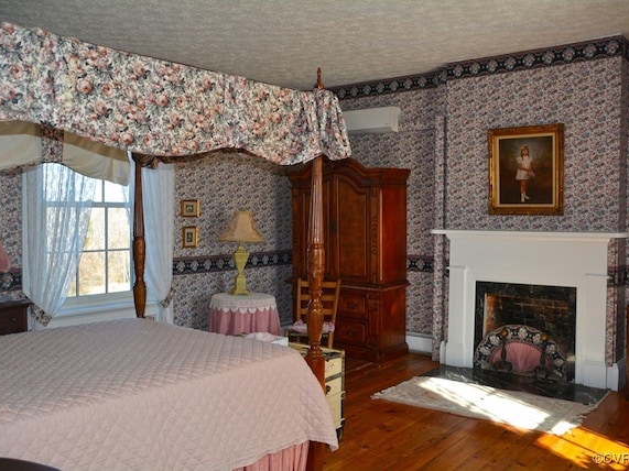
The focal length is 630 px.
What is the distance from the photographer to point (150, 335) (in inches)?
156

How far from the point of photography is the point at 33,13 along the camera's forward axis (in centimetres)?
450

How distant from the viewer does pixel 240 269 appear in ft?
21.0

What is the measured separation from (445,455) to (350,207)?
318 centimetres

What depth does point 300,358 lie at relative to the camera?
139 inches

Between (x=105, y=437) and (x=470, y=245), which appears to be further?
(x=470, y=245)

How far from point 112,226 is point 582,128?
441 cm

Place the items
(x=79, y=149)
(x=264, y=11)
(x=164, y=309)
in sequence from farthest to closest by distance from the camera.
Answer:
1. (x=164, y=309)
2. (x=79, y=149)
3. (x=264, y=11)

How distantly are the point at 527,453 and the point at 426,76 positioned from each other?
4.04 metres

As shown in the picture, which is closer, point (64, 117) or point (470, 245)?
point (64, 117)

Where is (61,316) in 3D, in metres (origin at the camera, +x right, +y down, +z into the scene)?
(-2.22, 0.71, 5.48)

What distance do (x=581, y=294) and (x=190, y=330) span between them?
11.5ft

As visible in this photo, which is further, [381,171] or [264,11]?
[381,171]

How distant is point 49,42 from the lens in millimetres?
2696

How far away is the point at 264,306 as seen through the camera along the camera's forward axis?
6.14m

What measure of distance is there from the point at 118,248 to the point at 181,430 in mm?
3571

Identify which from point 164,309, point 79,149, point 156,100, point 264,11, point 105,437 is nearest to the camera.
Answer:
point 105,437

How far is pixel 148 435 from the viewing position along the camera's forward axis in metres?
2.72

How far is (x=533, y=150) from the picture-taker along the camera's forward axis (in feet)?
19.1

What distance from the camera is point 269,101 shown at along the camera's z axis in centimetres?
359

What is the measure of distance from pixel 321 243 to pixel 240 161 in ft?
12.3

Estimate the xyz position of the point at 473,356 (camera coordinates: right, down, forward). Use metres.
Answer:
(1.55, 1.18, 6.16)

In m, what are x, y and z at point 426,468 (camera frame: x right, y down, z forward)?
(0.68, 1.41, 3.81)
